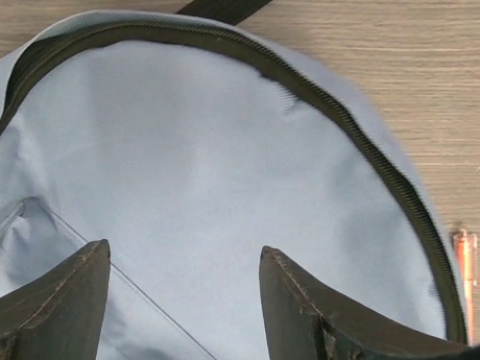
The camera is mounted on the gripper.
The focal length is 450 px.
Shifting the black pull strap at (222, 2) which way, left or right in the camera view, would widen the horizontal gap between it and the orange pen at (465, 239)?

left

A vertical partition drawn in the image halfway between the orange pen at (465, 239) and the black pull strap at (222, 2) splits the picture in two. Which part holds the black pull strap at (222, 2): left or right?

left

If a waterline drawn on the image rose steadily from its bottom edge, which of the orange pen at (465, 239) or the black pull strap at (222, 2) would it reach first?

the orange pen

